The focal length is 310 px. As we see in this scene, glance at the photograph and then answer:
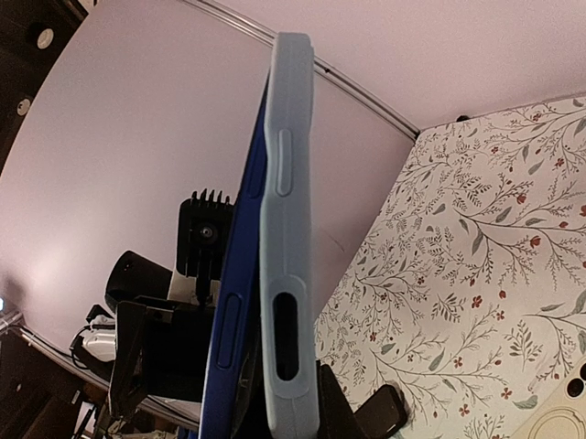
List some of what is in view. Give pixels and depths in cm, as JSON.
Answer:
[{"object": "light blue case", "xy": [288, 274], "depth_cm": 6.4}]

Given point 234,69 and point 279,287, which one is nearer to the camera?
point 279,287

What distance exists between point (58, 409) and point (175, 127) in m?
4.652

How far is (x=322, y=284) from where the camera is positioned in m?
0.785

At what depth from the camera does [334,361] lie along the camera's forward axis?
0.554m

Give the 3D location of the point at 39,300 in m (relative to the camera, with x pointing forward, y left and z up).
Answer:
(0.632, 0.691, -0.224)

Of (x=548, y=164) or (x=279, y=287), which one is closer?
(x=279, y=287)

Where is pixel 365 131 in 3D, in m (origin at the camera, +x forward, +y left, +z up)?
(0.769, -0.183, 0.223)

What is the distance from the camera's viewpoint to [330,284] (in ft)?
2.587

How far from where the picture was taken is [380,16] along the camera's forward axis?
17.56 inches

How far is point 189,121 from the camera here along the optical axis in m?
0.679

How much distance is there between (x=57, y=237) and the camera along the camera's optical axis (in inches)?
24.86

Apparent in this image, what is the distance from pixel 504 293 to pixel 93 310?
0.588 m

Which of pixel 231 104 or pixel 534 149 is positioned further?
pixel 231 104

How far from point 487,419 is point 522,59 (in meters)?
0.473

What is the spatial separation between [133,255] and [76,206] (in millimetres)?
532

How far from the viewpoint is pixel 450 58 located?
1.458ft

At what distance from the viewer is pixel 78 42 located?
588 millimetres
